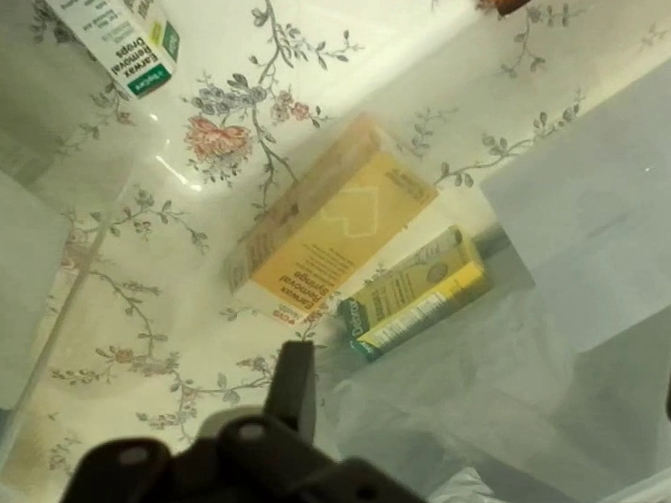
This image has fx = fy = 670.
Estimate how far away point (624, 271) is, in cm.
24.2
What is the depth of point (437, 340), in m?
0.433
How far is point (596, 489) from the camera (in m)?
0.383
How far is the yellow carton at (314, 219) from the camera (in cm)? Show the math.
Physical size ≈ 6.5 cm
Opposite edges: (287, 190), (360, 268)
Size in pixels = √((360 - 287)² + (268 - 190)²) = 107 px
Distance from the camera = focal length · physical size / size in pixels = 670 · 6.5 / 107 = 40.7 cm
